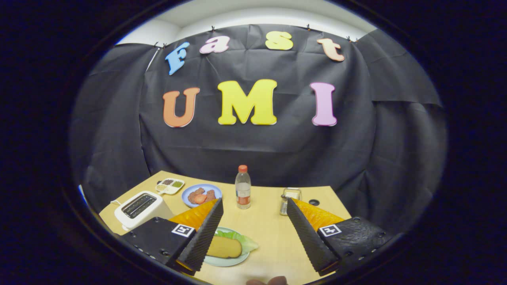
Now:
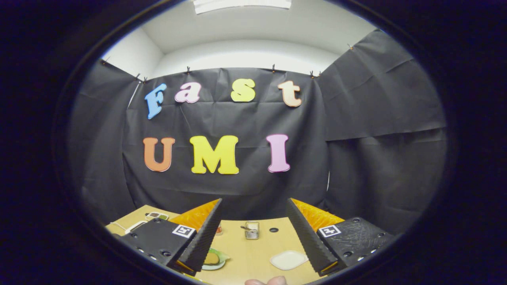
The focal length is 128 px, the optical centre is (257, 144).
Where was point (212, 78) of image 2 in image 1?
[242, 32]
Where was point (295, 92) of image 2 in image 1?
[336, 48]
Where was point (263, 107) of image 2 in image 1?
[303, 56]
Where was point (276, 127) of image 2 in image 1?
[320, 77]
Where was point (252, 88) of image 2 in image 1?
[289, 39]
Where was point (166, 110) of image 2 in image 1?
[190, 63]
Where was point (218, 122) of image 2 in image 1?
[252, 67]
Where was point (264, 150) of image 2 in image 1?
[308, 98]
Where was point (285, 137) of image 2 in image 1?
[331, 87]
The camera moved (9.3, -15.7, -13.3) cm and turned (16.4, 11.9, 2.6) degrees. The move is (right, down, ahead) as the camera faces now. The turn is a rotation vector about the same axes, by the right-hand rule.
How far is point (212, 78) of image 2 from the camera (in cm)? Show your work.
In image 1: (242, 32)
Lens distortion: too large to triangulate
Depth ≈ 92.7 cm
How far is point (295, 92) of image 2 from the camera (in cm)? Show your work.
In image 1: (336, 48)
Lens distortion: too large to triangulate
Depth ≈ 99.6 cm
